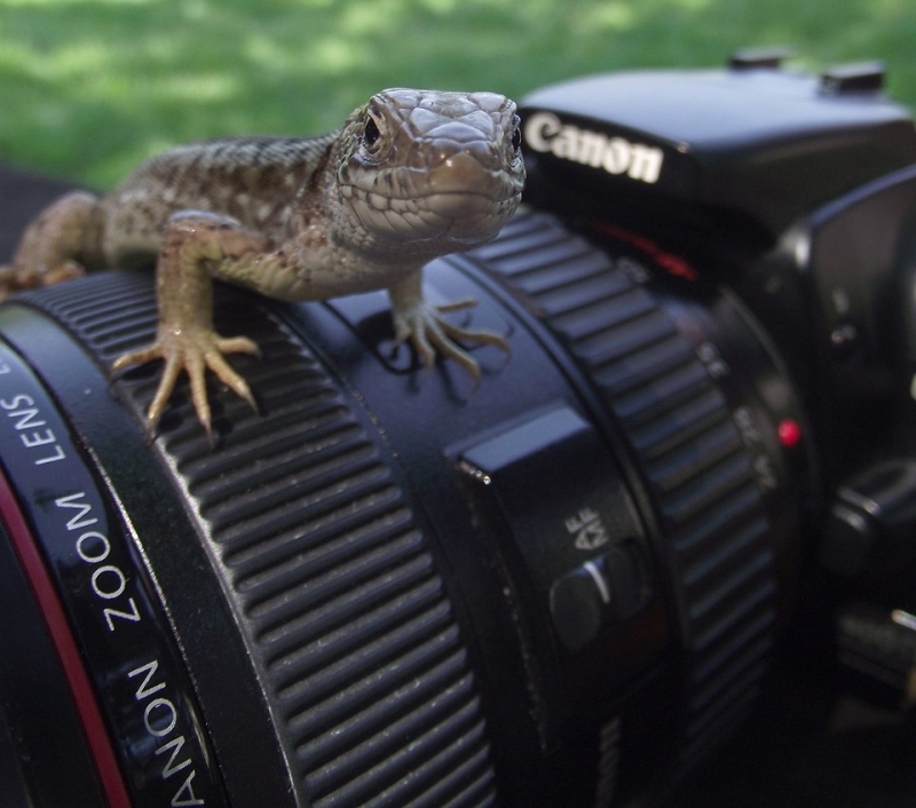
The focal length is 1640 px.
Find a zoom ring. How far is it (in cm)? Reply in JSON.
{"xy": [665, 461], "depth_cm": 16.8}
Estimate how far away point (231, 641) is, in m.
0.138
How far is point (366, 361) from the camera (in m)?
0.158
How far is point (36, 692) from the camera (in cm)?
13.2
